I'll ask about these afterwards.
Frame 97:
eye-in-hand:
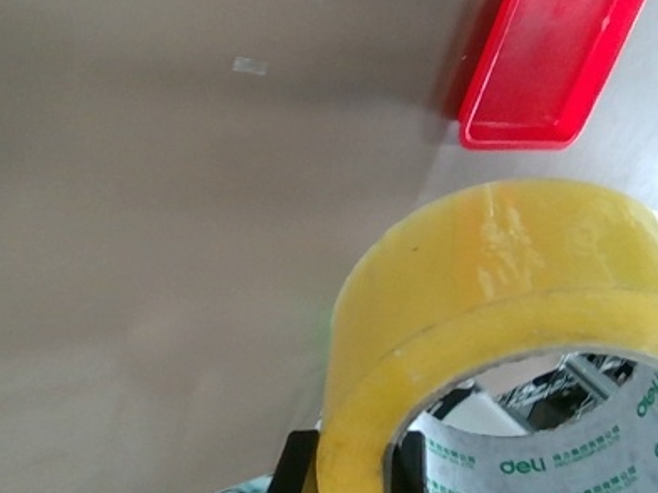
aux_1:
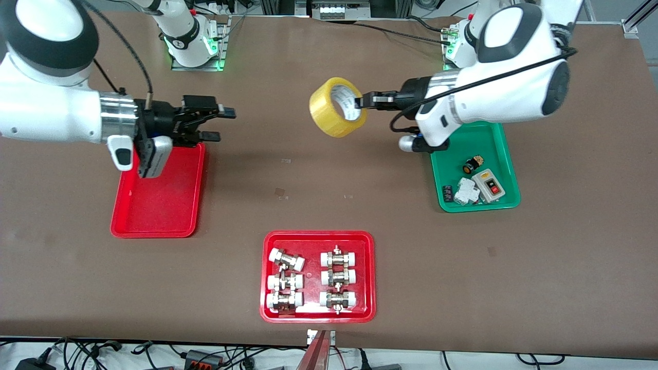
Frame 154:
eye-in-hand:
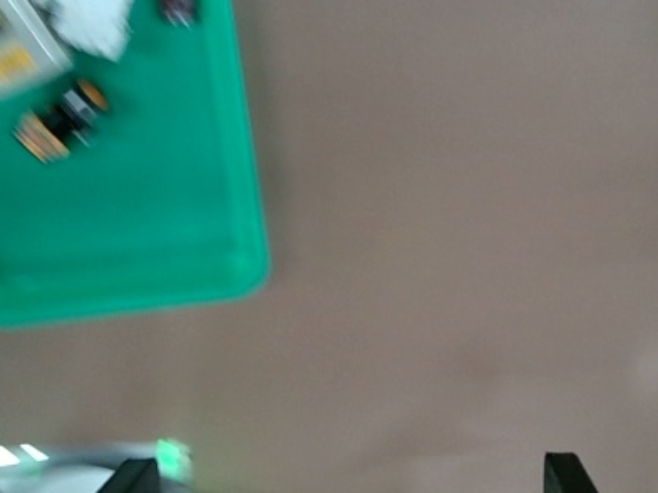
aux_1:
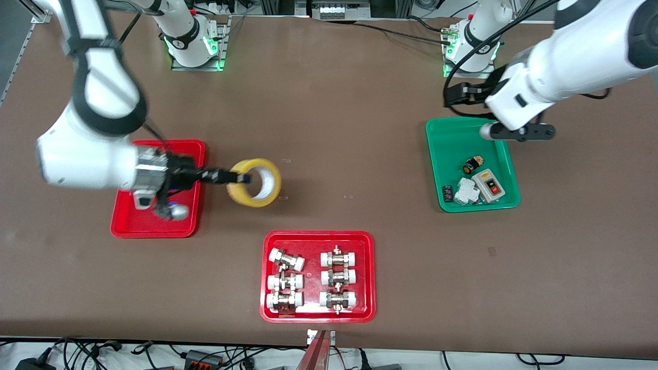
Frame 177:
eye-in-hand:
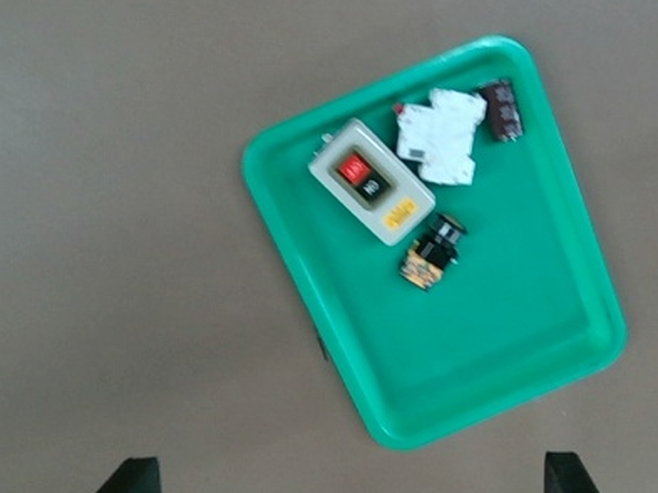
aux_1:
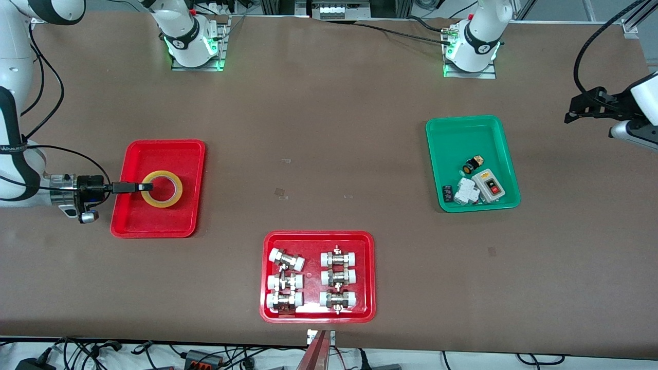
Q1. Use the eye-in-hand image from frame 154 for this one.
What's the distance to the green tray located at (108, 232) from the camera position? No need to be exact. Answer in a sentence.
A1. From the lens, the green tray located at (108, 232) is about 589 millimetres away.

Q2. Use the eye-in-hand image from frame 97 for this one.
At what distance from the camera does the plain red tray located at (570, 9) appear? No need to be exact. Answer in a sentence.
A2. Seen from the camera, the plain red tray located at (570, 9) lies at a depth of 796 millimetres.

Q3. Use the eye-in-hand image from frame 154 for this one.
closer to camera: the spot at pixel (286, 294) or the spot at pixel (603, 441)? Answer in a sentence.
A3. Of the spot at pixel (286, 294) and the spot at pixel (603, 441), the one in front from the camera's view is the spot at pixel (286, 294).

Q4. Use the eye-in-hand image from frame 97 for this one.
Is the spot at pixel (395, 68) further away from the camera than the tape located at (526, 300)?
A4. Yes

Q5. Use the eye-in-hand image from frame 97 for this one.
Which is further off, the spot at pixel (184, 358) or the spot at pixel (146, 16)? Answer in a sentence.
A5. Between the spot at pixel (184, 358) and the spot at pixel (146, 16), the object deeper in the scene is the spot at pixel (184, 358).

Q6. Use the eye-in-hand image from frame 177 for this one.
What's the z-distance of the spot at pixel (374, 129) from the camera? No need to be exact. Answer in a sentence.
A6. As far as I can tell, the spot at pixel (374, 129) is 554 millimetres from the camera.

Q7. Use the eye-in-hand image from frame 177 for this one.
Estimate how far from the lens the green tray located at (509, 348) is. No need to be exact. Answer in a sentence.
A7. The camera is separated from the green tray located at (509, 348) by 622 millimetres.

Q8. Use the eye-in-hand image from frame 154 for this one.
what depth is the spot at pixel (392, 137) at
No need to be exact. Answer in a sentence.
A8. The spot at pixel (392, 137) is at a depth of 573 millimetres.

